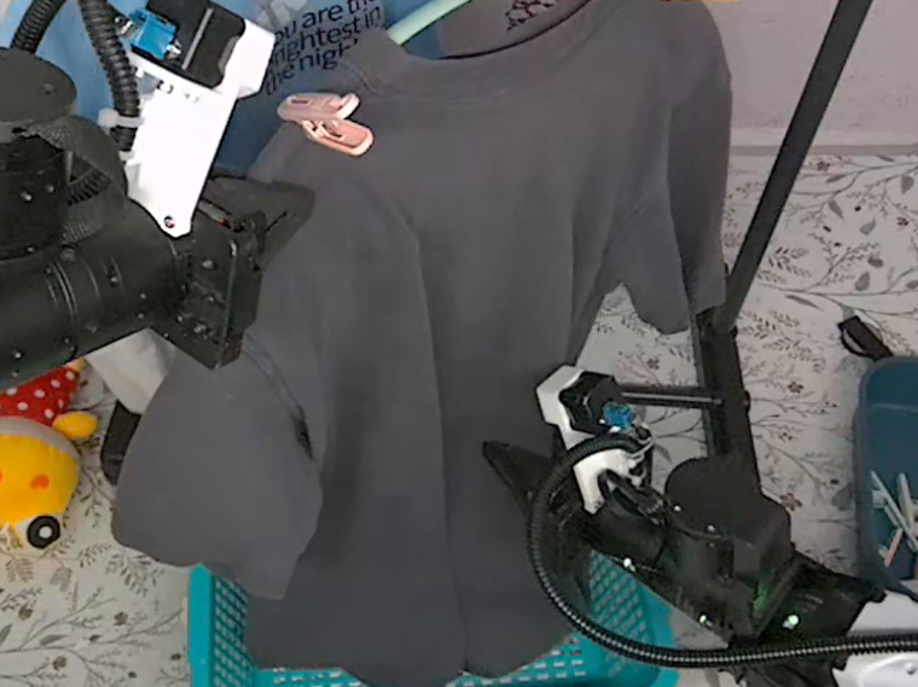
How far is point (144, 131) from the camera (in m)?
0.408
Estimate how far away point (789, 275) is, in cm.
113.5
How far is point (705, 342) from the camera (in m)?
1.041
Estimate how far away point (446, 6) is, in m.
0.522
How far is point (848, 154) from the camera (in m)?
1.248
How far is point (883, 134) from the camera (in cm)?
128.4
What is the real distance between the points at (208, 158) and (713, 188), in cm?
45.4
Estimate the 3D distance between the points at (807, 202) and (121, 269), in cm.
97.4
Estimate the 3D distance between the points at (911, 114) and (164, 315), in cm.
108.2
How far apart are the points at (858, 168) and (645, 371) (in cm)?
40.6
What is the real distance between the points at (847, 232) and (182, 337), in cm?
92.9
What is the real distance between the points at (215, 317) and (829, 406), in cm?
78.1
